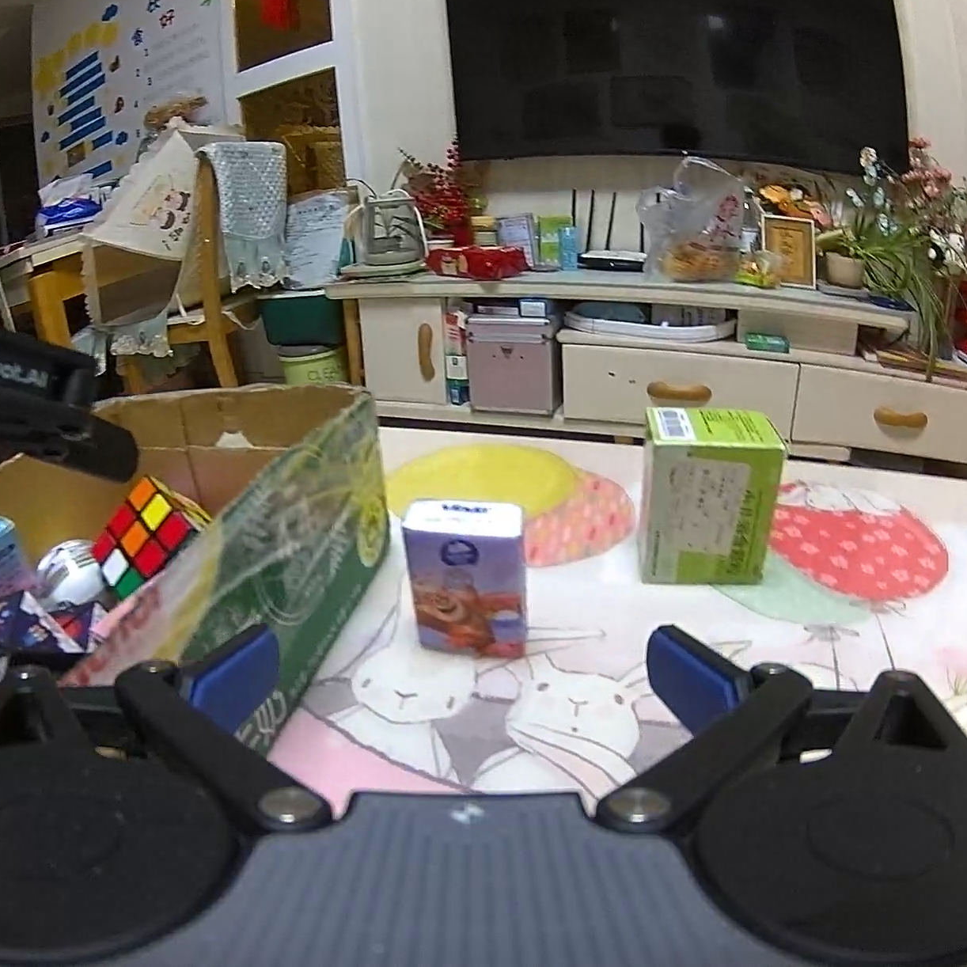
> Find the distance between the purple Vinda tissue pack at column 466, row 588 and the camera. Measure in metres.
Roughly 0.234m.
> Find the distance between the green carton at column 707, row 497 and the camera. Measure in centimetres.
Roughly 25.9cm.
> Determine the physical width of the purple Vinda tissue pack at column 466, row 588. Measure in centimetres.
Roughly 4.7cm.
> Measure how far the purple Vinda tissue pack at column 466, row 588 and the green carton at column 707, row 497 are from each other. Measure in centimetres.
Roughly 12.1cm.
